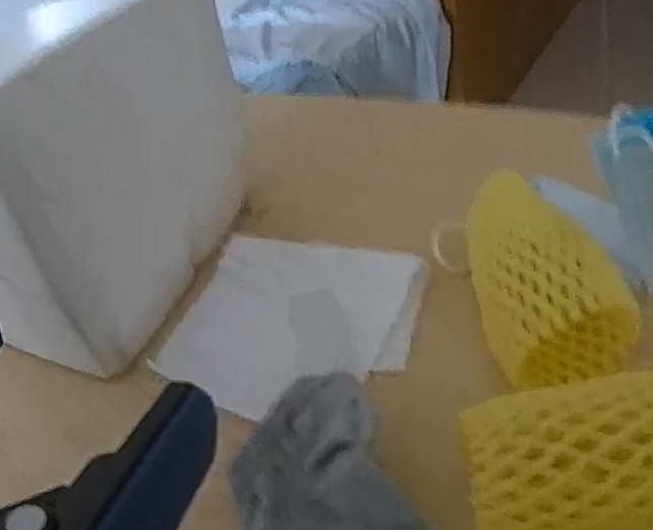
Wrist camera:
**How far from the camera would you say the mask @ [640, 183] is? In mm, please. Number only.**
240

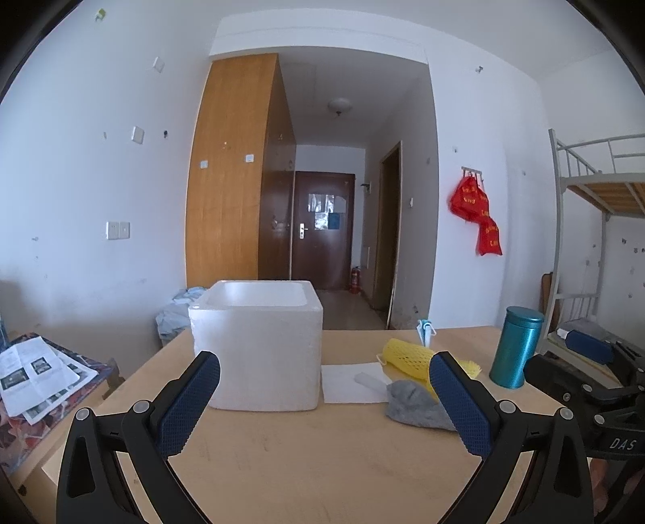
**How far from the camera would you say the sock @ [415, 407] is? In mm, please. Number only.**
316

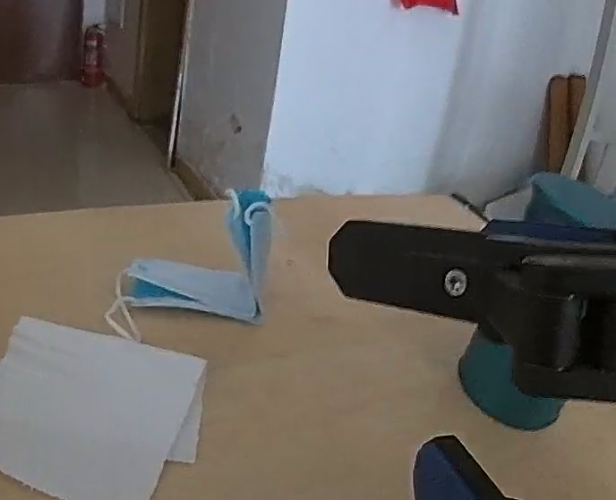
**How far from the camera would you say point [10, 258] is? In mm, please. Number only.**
374

